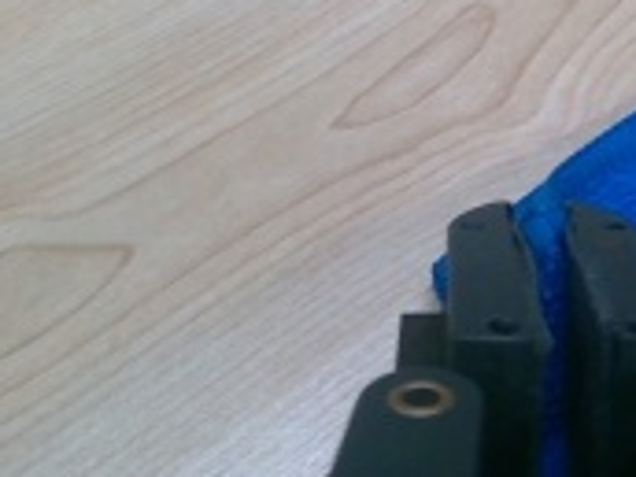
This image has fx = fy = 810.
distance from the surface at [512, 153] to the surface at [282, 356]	2 in
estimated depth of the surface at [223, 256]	5 in
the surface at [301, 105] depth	5 in
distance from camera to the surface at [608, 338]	3 in
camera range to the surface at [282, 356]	5 in
